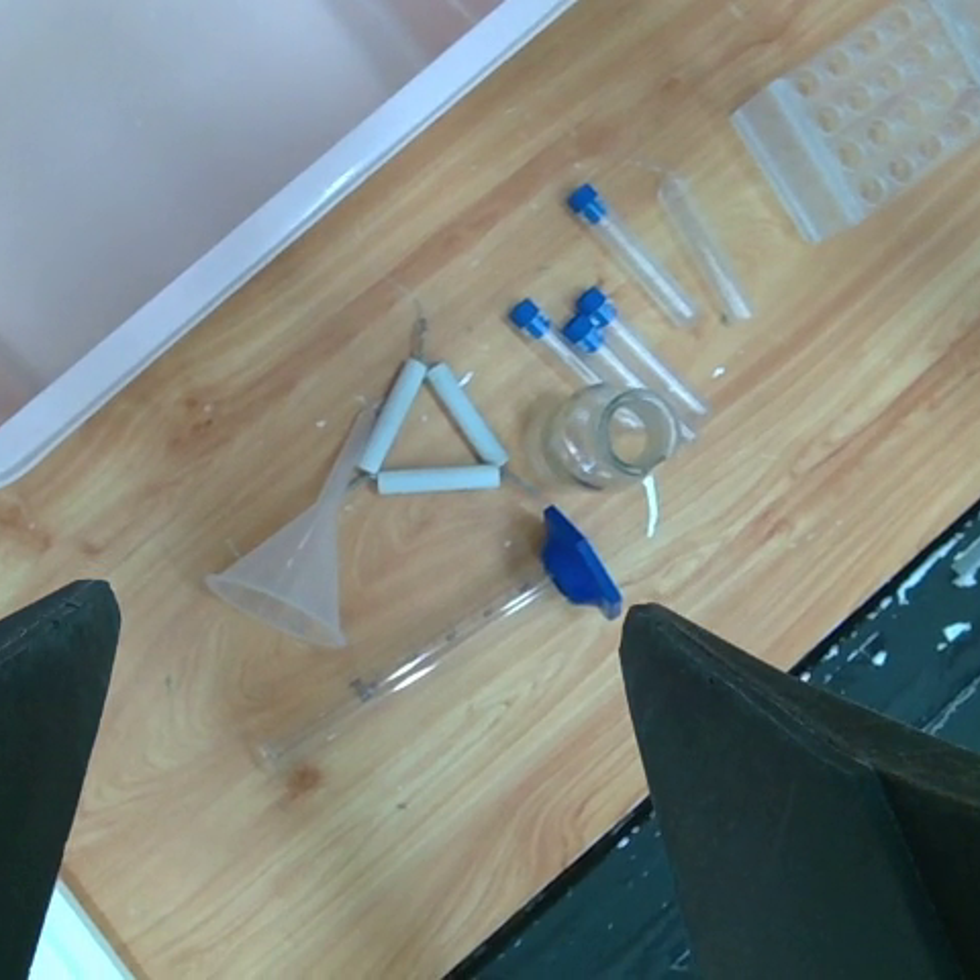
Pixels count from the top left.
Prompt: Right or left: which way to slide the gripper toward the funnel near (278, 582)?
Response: left

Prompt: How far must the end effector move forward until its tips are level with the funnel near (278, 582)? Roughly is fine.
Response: around 12 centimeters

